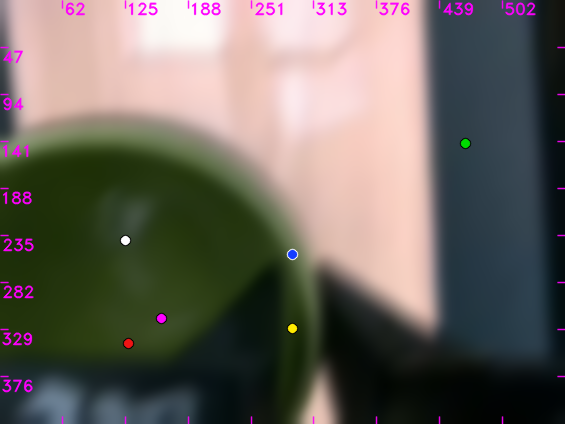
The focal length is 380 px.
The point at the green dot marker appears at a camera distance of 24.7 cm.
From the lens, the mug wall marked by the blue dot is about 7.8 cm away.
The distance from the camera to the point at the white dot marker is 13.5 cm.
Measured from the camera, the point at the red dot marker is 13.2 cm away.
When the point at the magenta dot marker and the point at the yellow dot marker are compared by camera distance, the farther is the point at the magenta dot marker.
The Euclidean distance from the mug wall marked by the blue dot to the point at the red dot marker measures 8.8 cm.
